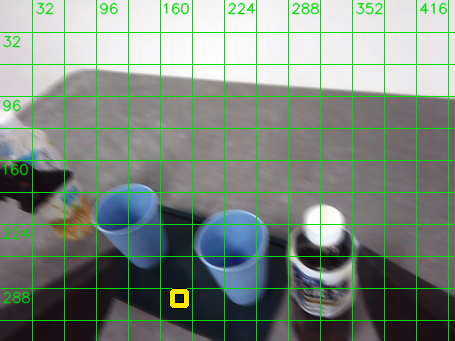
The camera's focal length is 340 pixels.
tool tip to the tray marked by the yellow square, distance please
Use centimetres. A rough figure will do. Roughly 37 cm
